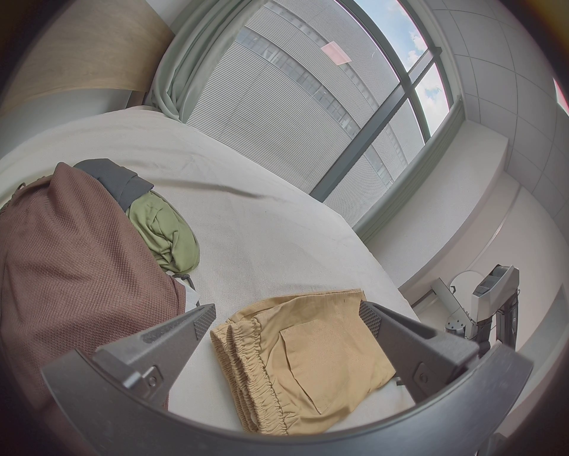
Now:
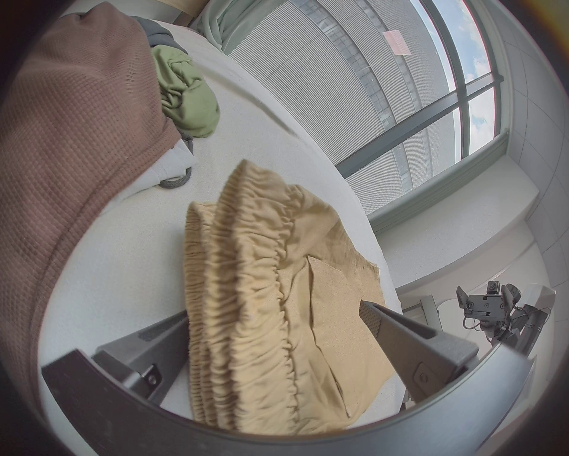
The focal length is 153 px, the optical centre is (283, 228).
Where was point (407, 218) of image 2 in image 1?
[392, 216]
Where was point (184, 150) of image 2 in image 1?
[190, 291]
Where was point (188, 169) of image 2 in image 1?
[197, 303]
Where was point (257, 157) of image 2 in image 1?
[233, 260]
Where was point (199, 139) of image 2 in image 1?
[193, 272]
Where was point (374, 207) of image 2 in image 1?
[360, 213]
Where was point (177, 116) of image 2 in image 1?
[175, 269]
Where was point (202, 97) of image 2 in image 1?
[184, 245]
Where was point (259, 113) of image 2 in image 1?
[226, 198]
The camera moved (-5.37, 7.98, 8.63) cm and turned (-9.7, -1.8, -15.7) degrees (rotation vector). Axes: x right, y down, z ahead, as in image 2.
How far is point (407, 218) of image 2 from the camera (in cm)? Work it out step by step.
Match in image 1: (392, 216)
Lens distortion: too large to triangulate
Depth ≈ 168.2 cm
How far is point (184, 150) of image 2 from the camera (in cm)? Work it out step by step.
Match in image 1: (190, 291)
Lens distortion: too large to triangulate
Depth ≈ 10.1 cm
